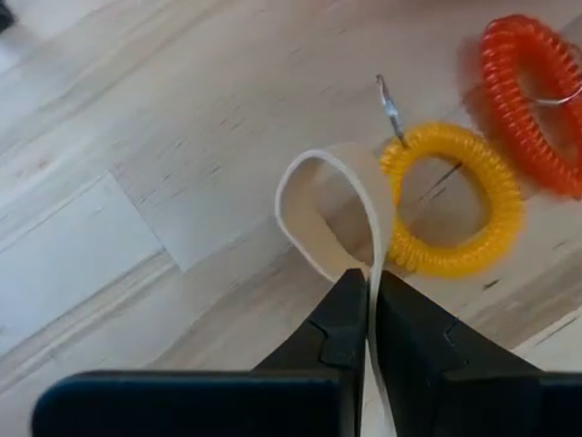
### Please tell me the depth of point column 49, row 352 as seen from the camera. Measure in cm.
14.8 centimetres

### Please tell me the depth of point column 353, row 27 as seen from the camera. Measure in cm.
12.9 centimetres

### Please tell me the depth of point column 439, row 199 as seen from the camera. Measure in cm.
13.2 centimetres

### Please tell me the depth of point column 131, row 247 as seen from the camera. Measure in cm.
14.2 centimetres

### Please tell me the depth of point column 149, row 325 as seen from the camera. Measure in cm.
14.4 centimetres

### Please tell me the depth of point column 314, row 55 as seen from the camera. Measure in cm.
13.1 centimetres

